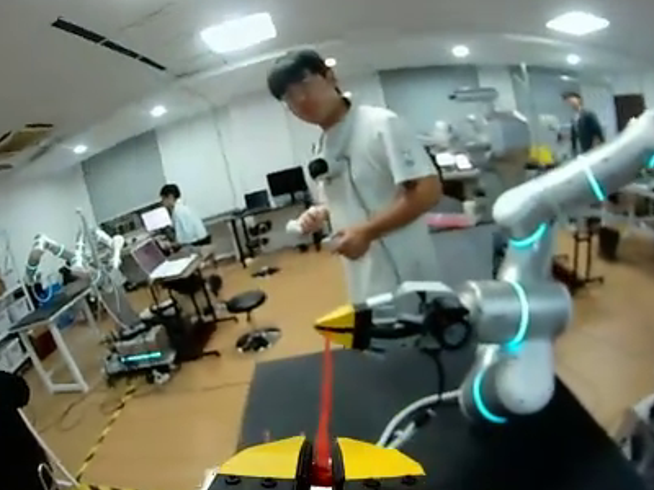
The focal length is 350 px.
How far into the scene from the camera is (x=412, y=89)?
4657 millimetres

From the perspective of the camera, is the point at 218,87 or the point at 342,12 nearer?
the point at 342,12

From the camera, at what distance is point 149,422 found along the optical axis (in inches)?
71.20

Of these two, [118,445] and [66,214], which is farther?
[66,214]

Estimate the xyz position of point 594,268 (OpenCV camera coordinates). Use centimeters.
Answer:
(245.8, 12.6, 249.7)

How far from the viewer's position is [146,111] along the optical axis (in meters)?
3.926

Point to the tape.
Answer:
(324, 396)

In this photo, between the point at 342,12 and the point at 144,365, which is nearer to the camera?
the point at 144,365

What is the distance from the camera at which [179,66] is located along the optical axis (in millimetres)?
3057

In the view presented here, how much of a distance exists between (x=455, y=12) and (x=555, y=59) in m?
2.488

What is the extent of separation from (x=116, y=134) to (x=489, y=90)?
4.847 metres

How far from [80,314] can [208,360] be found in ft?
10.747

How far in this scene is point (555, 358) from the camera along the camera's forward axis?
1614 mm

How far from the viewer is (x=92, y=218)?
5.225 meters

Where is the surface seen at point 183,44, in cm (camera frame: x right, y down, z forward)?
(-126.7, -186.2, 257.4)

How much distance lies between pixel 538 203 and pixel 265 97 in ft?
16.186

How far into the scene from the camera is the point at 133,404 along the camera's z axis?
2027 mm

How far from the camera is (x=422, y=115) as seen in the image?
15.563ft
